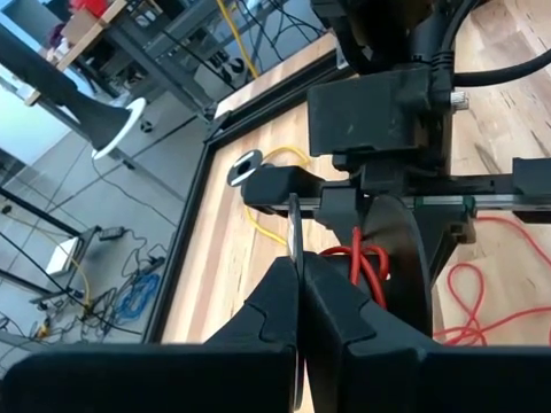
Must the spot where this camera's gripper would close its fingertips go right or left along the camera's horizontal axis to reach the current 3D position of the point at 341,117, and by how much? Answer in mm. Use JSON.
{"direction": "right", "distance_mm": 22}

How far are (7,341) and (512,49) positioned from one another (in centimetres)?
267.9

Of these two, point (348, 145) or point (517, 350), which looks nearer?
point (517, 350)

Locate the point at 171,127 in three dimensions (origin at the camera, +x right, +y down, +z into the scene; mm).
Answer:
(-932, -703, 3298)

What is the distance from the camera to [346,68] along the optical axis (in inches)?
22.28

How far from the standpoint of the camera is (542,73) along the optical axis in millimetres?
365

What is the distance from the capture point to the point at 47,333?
97.84 inches

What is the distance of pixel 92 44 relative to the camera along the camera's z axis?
89.86 inches

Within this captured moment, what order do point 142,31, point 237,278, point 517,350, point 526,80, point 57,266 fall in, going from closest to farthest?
point 517,350, point 526,80, point 237,278, point 142,31, point 57,266

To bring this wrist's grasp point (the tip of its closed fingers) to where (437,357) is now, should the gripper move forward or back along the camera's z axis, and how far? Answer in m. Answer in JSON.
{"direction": "back", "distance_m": 0.074}

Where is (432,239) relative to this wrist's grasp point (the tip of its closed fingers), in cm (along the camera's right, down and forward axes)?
(7.2, -0.4, 7.8)

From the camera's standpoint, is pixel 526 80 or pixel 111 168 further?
pixel 111 168

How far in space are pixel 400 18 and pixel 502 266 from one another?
20.5 cm

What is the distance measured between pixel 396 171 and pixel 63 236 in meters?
3.268

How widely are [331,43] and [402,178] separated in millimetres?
530

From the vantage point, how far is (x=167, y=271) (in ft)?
1.823

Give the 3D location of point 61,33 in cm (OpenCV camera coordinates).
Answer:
(-144.2, -116.3, 243.8)

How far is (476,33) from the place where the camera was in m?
0.454

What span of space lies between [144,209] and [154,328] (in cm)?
230.8

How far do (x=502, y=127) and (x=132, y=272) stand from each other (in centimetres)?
221.6

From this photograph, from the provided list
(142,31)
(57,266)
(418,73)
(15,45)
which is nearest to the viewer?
(418,73)

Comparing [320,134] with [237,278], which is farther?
[237,278]

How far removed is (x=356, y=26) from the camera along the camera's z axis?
18.8 cm

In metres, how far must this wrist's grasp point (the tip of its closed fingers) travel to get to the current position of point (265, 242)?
0.366

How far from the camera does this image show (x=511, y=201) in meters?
0.182

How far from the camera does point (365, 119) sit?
0.158 metres

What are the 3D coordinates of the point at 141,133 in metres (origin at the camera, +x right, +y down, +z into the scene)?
(-1.339, -0.729, 3.670)
